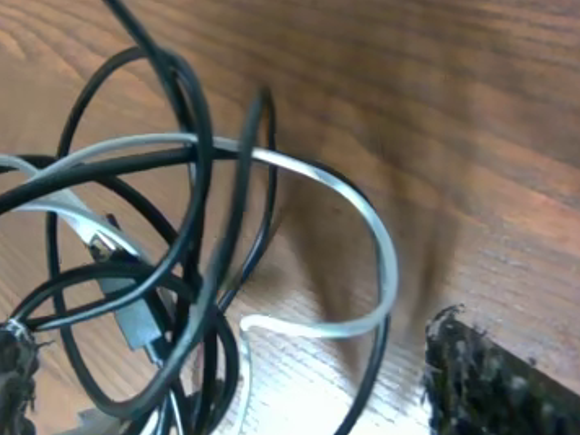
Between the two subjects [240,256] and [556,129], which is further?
[240,256]

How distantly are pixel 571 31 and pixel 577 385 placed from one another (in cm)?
13.4

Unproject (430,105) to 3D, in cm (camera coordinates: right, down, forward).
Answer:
(6.1, -5.0, 24.1)

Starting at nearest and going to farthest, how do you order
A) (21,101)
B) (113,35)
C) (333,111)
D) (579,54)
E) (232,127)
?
(579,54) → (333,111) → (232,127) → (113,35) → (21,101)

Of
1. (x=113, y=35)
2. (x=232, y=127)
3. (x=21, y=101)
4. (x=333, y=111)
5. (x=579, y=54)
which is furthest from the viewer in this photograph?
(x=21, y=101)

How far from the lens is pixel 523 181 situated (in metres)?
0.222

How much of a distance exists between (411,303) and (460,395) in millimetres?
149

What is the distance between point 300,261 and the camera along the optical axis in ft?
0.855

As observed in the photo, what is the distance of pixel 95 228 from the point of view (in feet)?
0.493

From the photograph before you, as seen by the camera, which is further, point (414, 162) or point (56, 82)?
point (56, 82)

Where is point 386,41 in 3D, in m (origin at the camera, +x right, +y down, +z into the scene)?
(0.045, -0.083, 0.254)

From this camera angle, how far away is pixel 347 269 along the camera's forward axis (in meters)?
0.250

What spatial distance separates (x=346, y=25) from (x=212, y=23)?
84 millimetres

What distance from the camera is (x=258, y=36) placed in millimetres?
287

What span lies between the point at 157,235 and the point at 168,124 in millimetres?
66

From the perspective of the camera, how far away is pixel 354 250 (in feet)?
0.818

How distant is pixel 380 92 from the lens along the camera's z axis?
0.828 ft

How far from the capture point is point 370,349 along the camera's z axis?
9.46 inches

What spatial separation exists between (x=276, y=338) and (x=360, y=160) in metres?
0.094

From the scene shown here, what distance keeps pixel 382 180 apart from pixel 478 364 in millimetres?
168

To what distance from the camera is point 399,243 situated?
24.1 centimetres

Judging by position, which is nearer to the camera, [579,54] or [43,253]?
[579,54]

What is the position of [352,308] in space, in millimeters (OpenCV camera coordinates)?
(27, 41, 246)
